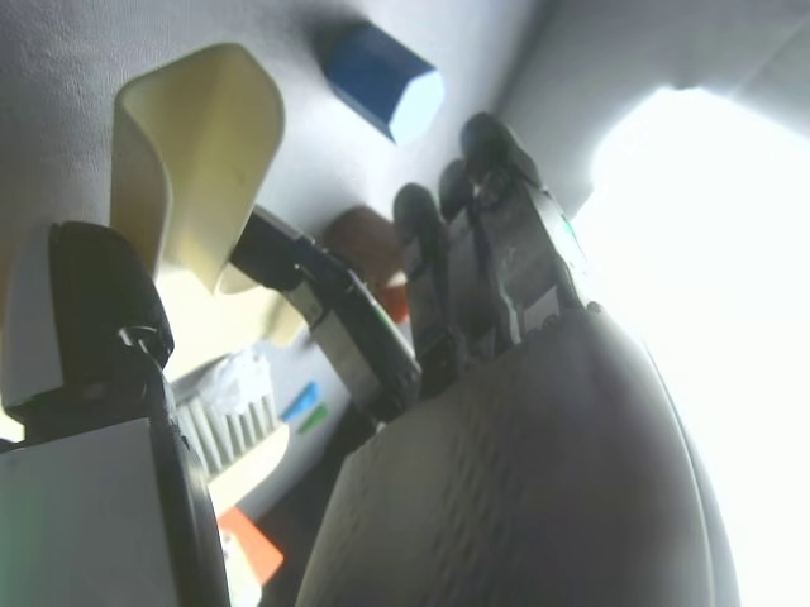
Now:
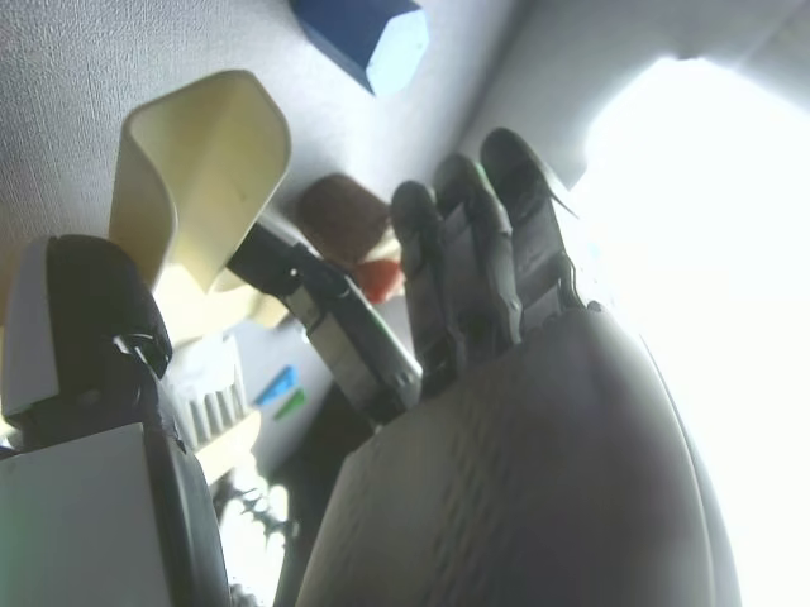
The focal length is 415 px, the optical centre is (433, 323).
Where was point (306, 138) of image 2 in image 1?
[332, 177]
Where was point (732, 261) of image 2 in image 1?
[736, 276]
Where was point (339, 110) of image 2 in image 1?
[362, 151]
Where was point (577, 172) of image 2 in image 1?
[584, 194]
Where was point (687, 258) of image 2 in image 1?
[693, 274]
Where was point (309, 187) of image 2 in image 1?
[334, 220]
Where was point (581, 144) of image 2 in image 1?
[587, 168]
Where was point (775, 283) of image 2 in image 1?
[779, 297]
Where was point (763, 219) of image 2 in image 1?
[765, 236]
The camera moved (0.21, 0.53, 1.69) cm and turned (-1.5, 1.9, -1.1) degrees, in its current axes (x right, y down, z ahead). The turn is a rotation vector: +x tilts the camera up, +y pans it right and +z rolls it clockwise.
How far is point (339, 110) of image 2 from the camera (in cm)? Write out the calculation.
Match in image 1: (362, 151)
Lens distortion: small
Corrected for the turn = (362, 151) rotated by (1.5, -1.9, 1.1) degrees = (350, 136)
Disparity in y = 136 − 110 = 26 px
Pixels from centre = 136 − 323 = -187 px
Depth = (focal length × move down − pixels from centre × move ahead) / disparity = (415 × 0.53 − (-187) × 1.69) / 26 = (219.95 − (-316.03)) / 26 = 535.98 / 26 = 20.6 cm
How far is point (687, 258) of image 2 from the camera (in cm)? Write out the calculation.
Match in image 1: (693, 274)
Lens distortion: small
Corrected for the turn = (693, 274) rotated by (1.5, -1.9, 1.1) degrees = (676, 269)
Disparity in x = 676 − 687 = -11 px
Pixels from centre = 676 − 433 = 243 px
Depth = (focal length × move right − pixels from centre × move ahead) / disparity = (415 × 0.21 − 243 × 1.69) / (-11) = (87.15 − 410.67) / (-11) = -323.52 / (-11) = 29.4 cm
